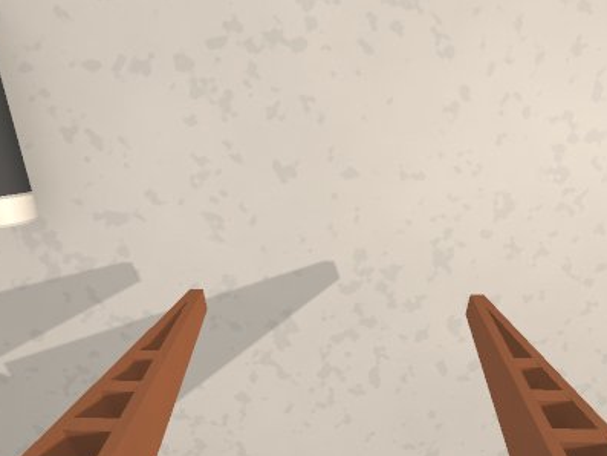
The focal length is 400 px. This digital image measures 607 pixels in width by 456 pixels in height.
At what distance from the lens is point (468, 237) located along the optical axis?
0.153 metres

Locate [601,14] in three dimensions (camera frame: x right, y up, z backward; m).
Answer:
(0.108, 0.077, -0.136)

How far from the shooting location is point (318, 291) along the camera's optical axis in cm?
15.6

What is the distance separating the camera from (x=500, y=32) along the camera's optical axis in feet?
0.449

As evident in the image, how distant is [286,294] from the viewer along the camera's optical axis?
0.511 feet

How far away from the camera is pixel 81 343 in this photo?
0.158 meters

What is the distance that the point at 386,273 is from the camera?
155mm

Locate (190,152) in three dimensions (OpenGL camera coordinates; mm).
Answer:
(-40, 27, -144)

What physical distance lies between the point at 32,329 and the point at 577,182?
217mm

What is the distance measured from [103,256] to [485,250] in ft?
0.481

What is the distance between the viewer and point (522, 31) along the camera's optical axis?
13.7 centimetres

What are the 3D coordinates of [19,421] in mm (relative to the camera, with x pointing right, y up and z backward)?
(-112, -76, -164)

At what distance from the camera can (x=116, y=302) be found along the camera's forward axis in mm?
155

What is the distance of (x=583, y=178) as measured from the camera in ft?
0.488
